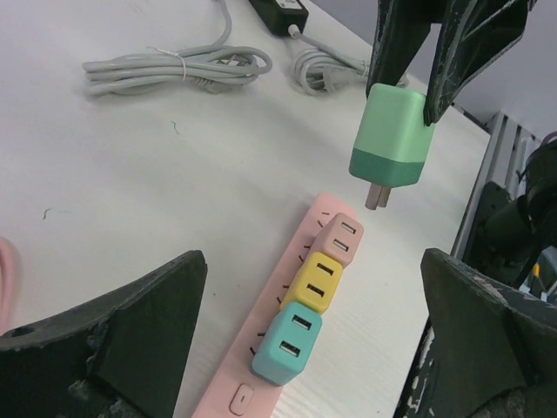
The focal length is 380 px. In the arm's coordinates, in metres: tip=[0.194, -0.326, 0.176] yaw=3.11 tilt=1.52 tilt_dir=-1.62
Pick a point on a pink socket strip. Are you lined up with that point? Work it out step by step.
Pink socket strip: at (239, 395)
Going straight down, the gripper lands at: (239, 350)
Gap right in the picture ≈ 0.003 m
Gap up in the picture ≈ -0.028 m
Picture right, in the arm's axes = (cos(yaw), sin(yaw)) = (cos(3.11), sin(3.11)) = (-1.000, 0.032)
Picture up, in the arm's axes = (-sin(yaw), cos(yaw)) = (-0.032, -1.000)
Move = gap right × picture right + gap up × picture up = 0.003 × (-1.000, 0.032) + (-0.028) × (-0.032, -1.000) = (-0.002, 0.028) m
New position = tip + move = (0.194, -0.326) + (-0.002, 0.028) = (0.192, -0.298) m
Distance to move = √((-0.002)² + 0.028²) = 0.028 m
Lined up (within 0.02 m)? 0.028 ≥ 0.02, so no
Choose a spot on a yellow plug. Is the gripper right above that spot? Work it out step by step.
Yellow plug: at (316, 280)
Going straight down, the gripper lands at: (239, 350)
Gap right in the picture ≈ 0.037 m
Gap up in the picture ≈ 0.037 m
Picture right, in the arm's axes = (cos(yaw), sin(yaw)) = (cos(3.11), sin(3.11)) = (-1.000, 0.032)
Picture up, in the arm's axes = (-sin(yaw), cos(yaw)) = (-0.032, -1.000)
Move = gap right × picture right + gap up × picture up = 0.037 × (-1.000, 0.032) + 0.037 × (-0.032, -1.000) = (-0.038, -0.036) m
New position = tip + move = (0.194, -0.326) + (-0.038, -0.036) = (0.156, -0.362) m
Distance to move = √((-0.038)² + (-0.036)²) = 0.052 m
Lined up (within 0.02 m)? 0.052 ≥ 0.02, so no
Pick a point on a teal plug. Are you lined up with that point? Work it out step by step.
Teal plug: at (395, 135)
Going straight down, the gripper lands at: (239, 350)
Gap right in the picture ≈ 0.029 m
Gap up in the picture ≈ 0.055 m
Picture right, in the arm's axes = (cos(yaw), sin(yaw)) = (cos(3.11), sin(3.11)) = (-1.000, 0.032)
Picture up, in the arm's axes = (-sin(yaw), cos(yaw)) = (-0.032, -1.000)
Move = gap right × picture right + gap up × picture up = 0.029 × (-1.000, 0.032) + 0.055 × (-0.032, -1.000) = (-0.031, -0.054) m
New position = tip + move = (0.194, -0.326) + (-0.031, -0.054) = (0.163, -0.380) m
Distance to move = √((-0.031)² + (-0.054)²) = 0.062 m
Lined up (within 0.02 m)? 0.062 ≥ 0.02, so no
